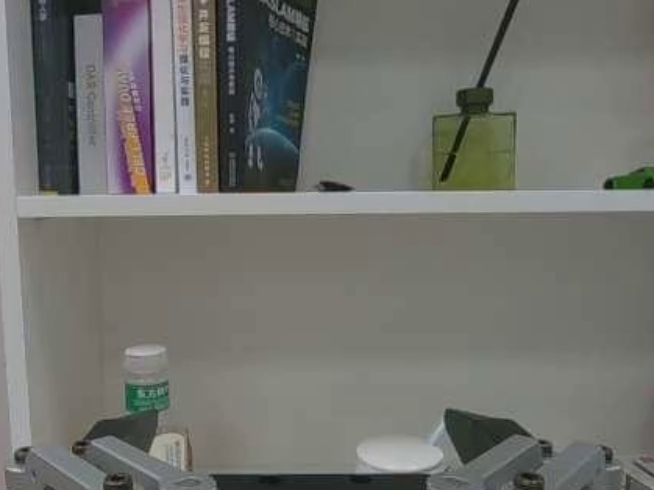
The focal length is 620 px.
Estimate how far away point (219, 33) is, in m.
0.547
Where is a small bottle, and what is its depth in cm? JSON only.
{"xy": [478, 163], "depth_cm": 69.0}
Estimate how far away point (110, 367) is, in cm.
76.7
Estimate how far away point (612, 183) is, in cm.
65.0
